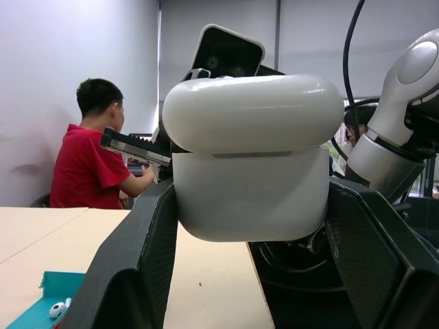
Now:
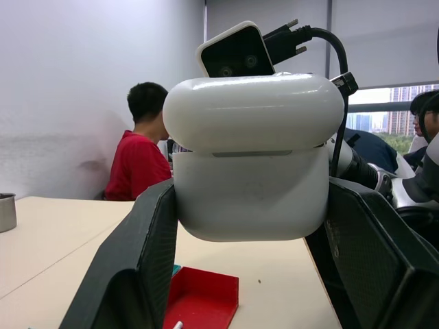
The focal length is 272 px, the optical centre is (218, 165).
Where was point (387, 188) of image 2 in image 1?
hidden
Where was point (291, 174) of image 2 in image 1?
moved
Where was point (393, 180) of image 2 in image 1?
hidden
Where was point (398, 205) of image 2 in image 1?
hidden
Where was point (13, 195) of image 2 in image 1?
out of view
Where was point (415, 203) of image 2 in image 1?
hidden
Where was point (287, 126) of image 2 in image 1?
moved
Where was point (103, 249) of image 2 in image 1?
on the gripper
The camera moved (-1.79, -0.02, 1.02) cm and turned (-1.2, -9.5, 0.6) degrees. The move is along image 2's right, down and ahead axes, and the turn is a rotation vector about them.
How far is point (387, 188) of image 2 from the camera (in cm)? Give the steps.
Match in image 1: hidden, so can't triangulate
Depth by eye ≈ 33.0 cm
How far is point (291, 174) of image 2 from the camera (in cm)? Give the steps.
Match in image 1: it moved, so can't triangulate
Depth by eye ≈ 8.4 cm
